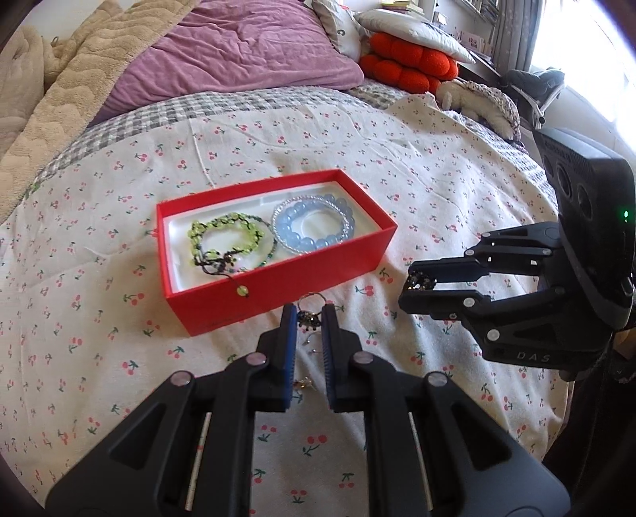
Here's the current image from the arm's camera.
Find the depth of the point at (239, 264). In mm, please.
Around 165 millimetres.
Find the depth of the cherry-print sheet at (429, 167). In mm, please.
Around 376 millimetres.
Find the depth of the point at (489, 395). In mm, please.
Around 138 millimetres.
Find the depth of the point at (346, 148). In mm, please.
Around 347 millimetres.
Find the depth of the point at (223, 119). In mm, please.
Around 321 millimetres.
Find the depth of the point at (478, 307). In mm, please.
Around 109 millimetres.
